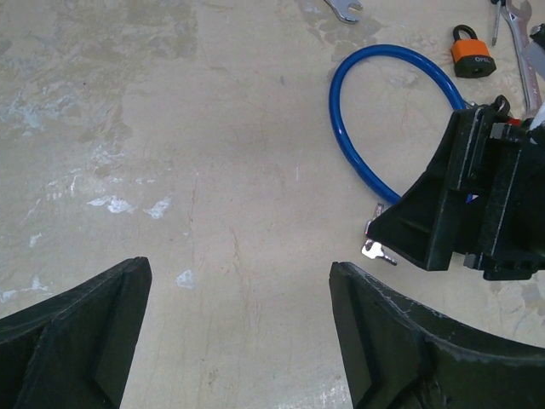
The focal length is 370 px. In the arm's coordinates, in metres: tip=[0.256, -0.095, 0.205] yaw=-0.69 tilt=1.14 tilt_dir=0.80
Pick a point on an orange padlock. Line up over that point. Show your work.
Orange padlock: at (474, 66)
Spot straight below the gripper: (209, 294)
Error right in the image ≈ 0.301 m
Error up in the image ≈ 0.270 m
Image right, in the arm's axes = (cos(yaw), sin(yaw)) = (cos(-0.69), sin(-0.69)) = (0.771, -0.637)
Image up, in the arm's axes = (-sin(yaw), cos(yaw)) = (0.637, 0.771)
Move = error right * image right + error up * image up = 0.301 * (0.771, -0.637) + 0.270 * (0.637, 0.771) = (0.404, 0.016) m
Goal = tip + move = (0.256, -0.095) + (0.404, 0.016) = (0.660, -0.079) m
Length of the move = sqrt(0.404^2 + 0.016^2) = 0.404 m
Lined up before moving (within 0.02 m)? 0.404 >= 0.02, so no
